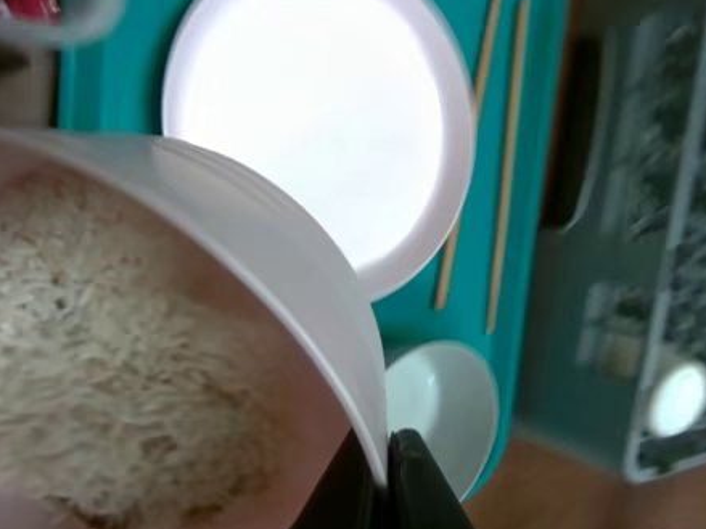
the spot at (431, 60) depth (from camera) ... 0.31 meters.
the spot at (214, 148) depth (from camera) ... 0.26 meters.
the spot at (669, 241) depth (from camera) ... 0.32 meters.
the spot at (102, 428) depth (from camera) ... 0.14 meters.
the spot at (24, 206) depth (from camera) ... 0.12 meters.
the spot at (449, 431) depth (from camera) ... 0.35 meters.
